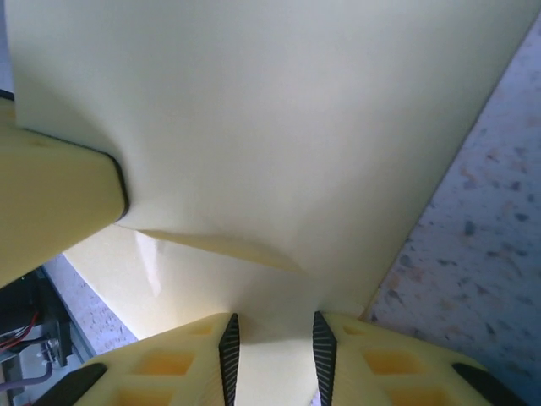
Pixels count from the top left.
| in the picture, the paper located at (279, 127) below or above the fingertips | above |
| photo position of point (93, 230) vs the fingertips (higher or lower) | higher |
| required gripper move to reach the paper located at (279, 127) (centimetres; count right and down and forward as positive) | [+0, -5, +1] |
